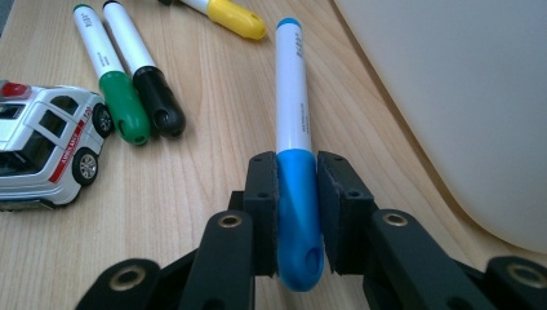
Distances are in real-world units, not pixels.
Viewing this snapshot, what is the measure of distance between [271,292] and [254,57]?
140mm

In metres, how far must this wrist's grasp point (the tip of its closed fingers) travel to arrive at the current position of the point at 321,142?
0.040

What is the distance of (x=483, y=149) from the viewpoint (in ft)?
0.320

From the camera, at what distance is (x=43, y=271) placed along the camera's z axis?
4.39 inches

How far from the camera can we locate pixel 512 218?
0.099 meters

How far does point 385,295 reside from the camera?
65 mm

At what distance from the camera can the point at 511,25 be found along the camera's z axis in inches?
3.09

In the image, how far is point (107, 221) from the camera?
0.123 m

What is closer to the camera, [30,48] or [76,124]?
[76,124]

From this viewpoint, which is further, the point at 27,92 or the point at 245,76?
the point at 245,76

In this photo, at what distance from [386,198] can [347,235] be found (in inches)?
2.52

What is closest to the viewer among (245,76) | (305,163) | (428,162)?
(305,163)

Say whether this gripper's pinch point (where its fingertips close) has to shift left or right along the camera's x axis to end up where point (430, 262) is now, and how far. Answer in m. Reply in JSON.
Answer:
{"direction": "right", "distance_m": 0.021}

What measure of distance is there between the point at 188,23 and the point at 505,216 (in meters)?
0.215

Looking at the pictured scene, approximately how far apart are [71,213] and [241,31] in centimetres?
14.4

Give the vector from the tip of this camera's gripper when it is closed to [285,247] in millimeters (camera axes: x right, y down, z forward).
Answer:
(-5, 20, -31)

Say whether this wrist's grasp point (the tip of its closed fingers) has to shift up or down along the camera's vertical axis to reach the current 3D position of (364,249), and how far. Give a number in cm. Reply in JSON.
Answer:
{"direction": "down", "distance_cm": 1.9}

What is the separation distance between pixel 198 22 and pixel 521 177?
0.678 ft

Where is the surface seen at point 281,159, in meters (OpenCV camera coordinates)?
(0.003, 0.002, 0.099)

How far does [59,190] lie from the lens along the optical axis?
0.116 meters

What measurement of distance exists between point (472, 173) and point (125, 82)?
0.548ft

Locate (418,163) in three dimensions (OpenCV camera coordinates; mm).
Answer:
(72, 4, 139)

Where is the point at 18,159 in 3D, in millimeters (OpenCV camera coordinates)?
(-95, 2, 104)

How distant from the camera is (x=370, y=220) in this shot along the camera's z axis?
71 mm

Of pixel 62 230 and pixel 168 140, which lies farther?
pixel 168 140

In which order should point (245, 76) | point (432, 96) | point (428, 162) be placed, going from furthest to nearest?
point (245, 76) → point (428, 162) → point (432, 96)

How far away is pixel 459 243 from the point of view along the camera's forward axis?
0.117 meters
